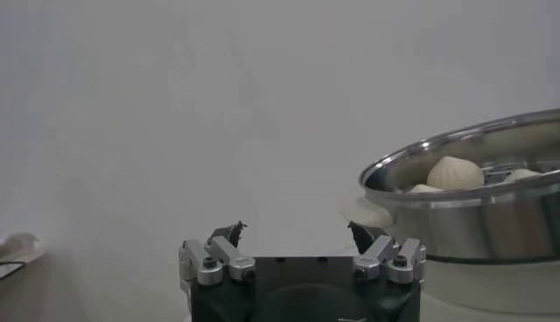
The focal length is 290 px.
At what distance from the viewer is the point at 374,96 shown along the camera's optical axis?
64.6 cm

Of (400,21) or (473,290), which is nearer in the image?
(473,290)

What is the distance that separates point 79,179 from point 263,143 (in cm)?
40.8

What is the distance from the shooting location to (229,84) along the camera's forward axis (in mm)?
624

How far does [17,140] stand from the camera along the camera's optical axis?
0.59m

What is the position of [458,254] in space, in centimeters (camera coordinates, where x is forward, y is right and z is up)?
(28.4, 17.6, -9.1)

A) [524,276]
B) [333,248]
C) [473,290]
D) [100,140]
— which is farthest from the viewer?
[333,248]

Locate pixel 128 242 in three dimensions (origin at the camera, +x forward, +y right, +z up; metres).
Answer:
(0.646, -0.346, -0.182)

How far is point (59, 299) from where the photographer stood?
0.65 metres

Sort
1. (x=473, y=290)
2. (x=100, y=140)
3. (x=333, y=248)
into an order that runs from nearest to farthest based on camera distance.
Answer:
(x=473, y=290)
(x=100, y=140)
(x=333, y=248)

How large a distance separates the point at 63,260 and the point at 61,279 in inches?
1.82

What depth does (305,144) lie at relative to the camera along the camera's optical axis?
2.142ft

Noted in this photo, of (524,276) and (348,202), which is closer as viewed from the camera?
(524,276)

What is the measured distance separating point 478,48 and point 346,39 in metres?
0.29

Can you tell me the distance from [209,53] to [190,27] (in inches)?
2.60

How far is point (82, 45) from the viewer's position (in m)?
0.59

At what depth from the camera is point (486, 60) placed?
62.8 cm

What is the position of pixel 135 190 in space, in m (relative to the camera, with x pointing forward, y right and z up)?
(0.634, -0.323, -0.062)

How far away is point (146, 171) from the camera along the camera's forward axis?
631 mm

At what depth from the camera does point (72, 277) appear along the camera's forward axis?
0.64 meters

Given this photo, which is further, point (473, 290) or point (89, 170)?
point (89, 170)

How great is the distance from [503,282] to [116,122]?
690mm

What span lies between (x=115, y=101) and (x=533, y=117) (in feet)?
2.44
